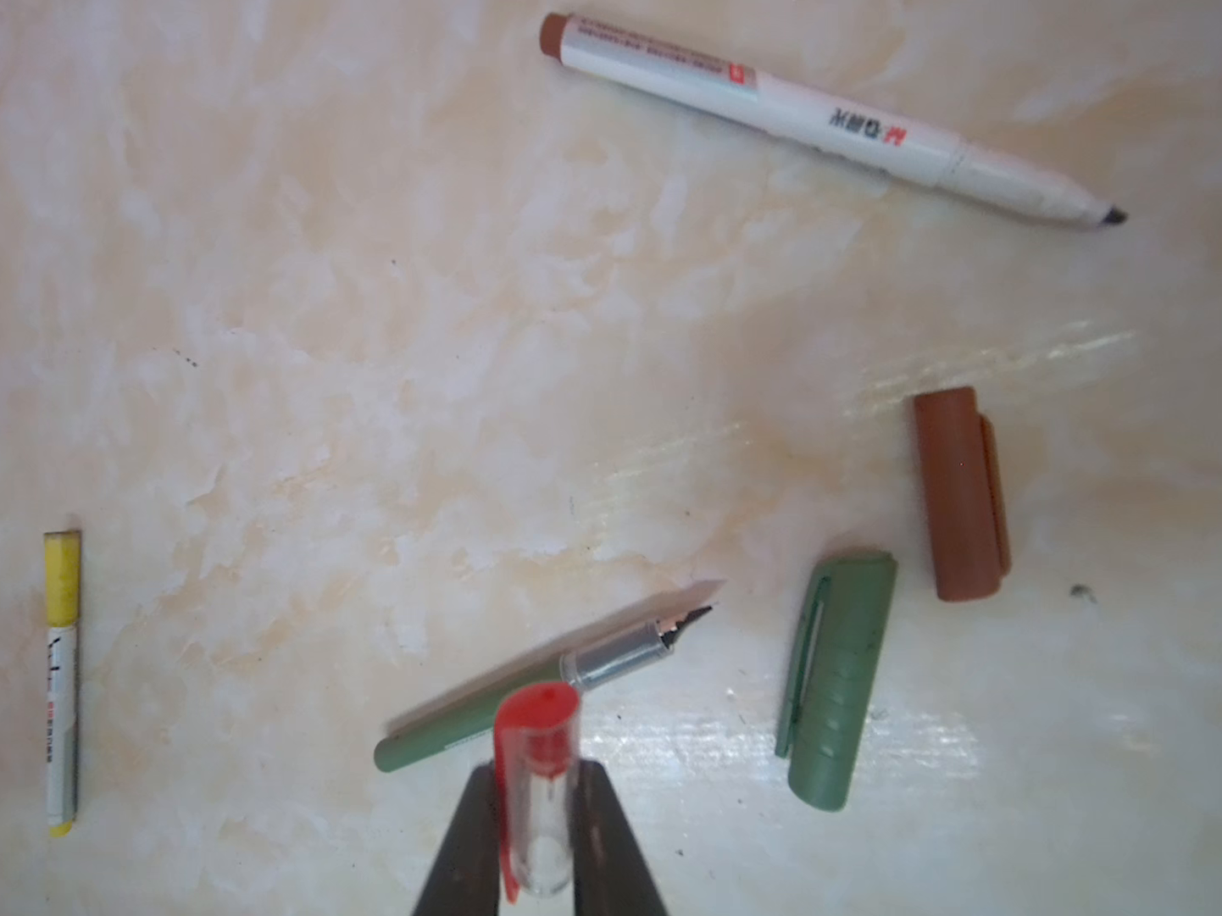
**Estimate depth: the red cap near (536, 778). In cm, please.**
9 cm.

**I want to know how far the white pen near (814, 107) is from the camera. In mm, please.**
123 mm.

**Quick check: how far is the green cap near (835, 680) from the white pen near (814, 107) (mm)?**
120 mm.

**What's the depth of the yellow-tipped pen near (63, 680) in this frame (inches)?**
10 in.

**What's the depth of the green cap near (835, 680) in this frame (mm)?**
131 mm.

